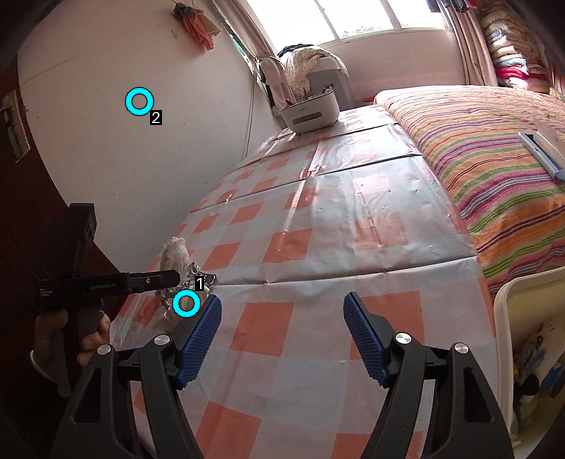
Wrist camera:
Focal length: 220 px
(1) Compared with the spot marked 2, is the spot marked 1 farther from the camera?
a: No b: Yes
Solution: a
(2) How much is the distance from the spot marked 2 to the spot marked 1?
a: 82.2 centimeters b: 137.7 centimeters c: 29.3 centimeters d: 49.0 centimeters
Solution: a
